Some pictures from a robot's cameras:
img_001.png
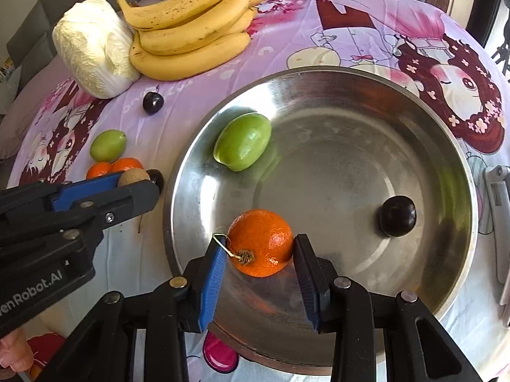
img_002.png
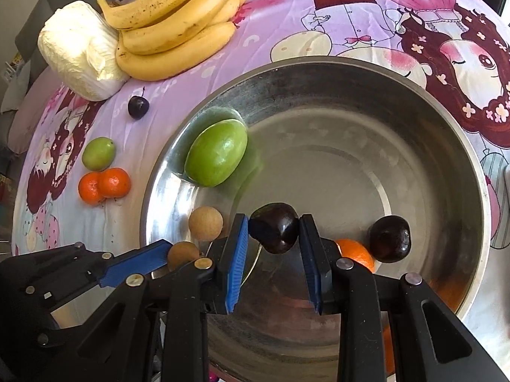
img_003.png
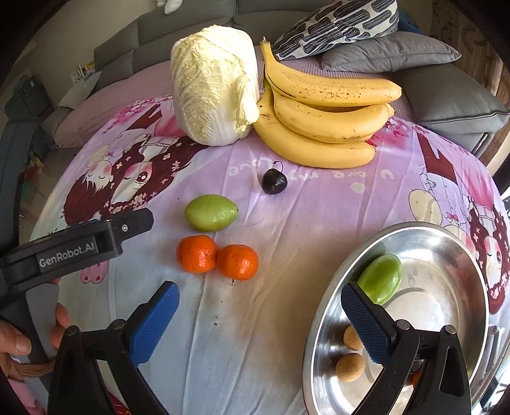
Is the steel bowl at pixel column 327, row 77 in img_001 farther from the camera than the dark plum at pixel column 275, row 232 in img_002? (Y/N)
Y
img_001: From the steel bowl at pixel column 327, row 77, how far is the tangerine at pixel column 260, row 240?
approx. 15.5 cm
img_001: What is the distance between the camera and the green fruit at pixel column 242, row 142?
approx. 17.3 cm
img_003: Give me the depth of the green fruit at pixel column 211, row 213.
approx. 18.2 cm
